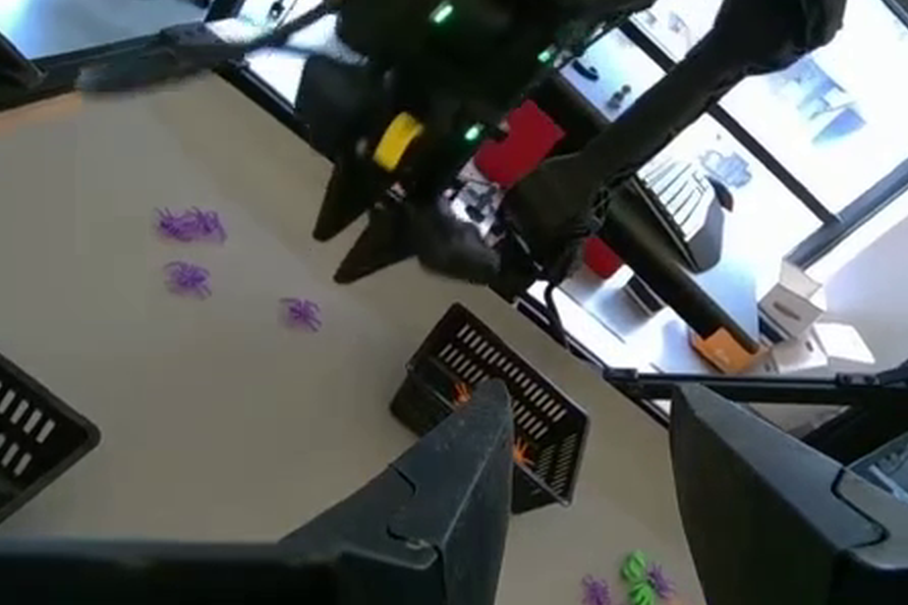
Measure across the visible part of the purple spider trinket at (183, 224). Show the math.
True size ≈ 4.4 cm
Opposite edges: (157, 223), (222, 226)
Size in pixels = √((222 - 157)² + (226 - 223)²) = 65 px
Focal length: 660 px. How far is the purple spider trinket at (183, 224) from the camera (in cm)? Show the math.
Distance = focal length × true size / size in pixels = 660 × 4.4 / 65 = 44.7 cm
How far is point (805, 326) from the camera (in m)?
3.18
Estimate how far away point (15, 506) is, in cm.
25.0
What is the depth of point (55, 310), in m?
0.36
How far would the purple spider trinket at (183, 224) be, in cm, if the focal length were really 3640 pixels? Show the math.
Distance = focal length × true size / size in pixels = 3640 × 4.4 / 65 = 246.4 cm
